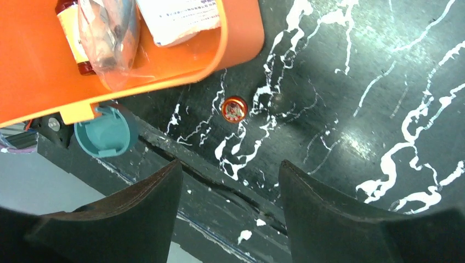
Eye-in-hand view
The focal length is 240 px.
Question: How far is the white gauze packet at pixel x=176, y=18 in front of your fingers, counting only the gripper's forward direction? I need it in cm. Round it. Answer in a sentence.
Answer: Looking down the gripper's axis, the fingertips are behind the white gauze packet at pixel x=176, y=18 by 10 centimetres.

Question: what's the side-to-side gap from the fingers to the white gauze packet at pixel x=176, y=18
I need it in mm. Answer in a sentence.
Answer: The TCP must translate sideways to align with the white gauze packet at pixel x=176, y=18, by 38 millimetres left.

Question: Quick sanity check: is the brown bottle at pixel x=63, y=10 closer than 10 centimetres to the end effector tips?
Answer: No

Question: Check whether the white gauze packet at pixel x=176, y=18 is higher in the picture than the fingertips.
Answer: Yes.

